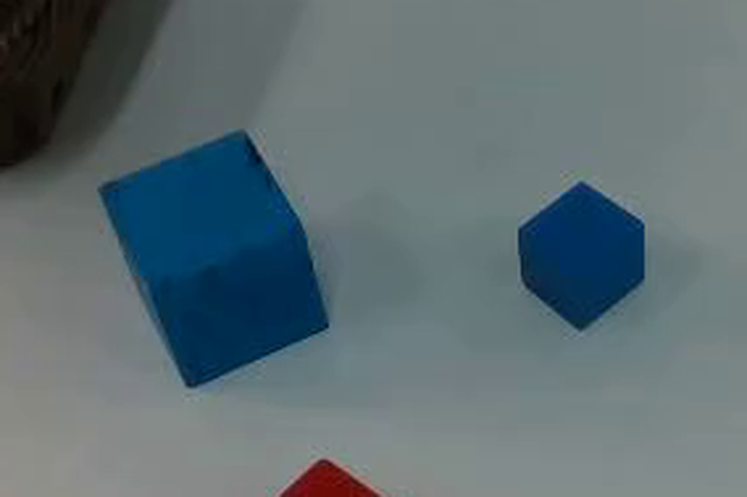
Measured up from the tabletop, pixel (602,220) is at 0.029 m.
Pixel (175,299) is 0.041 m above the tabletop.
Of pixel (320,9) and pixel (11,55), pixel (11,55) is higher.
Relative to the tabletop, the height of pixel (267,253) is 0.045 m.
